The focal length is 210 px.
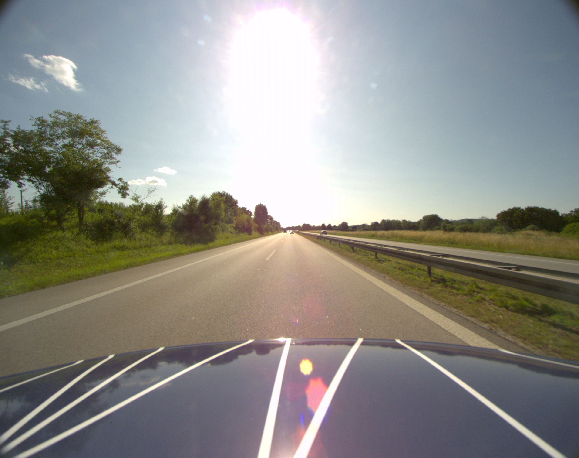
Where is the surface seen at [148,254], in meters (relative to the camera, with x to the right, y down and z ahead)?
(-10.49, 1.88, 15.70)

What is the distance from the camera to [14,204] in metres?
12.1

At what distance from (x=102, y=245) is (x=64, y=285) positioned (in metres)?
7.74

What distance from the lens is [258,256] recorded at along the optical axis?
1365 cm

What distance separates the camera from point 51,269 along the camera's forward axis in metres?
9.55

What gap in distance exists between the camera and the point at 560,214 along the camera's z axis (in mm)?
78103

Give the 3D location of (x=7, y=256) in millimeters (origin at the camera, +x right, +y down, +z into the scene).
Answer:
(-11981, 1166, 8944)

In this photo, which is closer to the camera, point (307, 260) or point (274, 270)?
point (274, 270)

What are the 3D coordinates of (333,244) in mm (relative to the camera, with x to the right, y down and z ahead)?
(4449, 1559, 21527)

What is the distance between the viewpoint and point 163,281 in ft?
24.2

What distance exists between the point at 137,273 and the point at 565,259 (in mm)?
22890

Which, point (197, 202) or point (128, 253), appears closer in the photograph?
point (128, 253)

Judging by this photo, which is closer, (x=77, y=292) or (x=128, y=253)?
(x=77, y=292)

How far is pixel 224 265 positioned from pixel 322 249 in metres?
8.70

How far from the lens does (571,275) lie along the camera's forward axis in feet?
25.3

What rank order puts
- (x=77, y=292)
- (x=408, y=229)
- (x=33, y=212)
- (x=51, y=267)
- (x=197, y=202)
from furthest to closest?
(x=408, y=229) > (x=197, y=202) > (x=33, y=212) > (x=51, y=267) > (x=77, y=292)

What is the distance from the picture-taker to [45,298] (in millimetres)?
5824

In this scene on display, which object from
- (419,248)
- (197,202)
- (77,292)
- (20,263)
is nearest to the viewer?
(77,292)

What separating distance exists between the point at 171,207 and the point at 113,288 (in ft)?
86.2

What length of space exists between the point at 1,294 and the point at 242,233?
4401 centimetres

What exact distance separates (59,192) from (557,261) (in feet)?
90.2

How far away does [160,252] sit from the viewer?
16951mm

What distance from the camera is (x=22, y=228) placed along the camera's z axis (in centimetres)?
1050
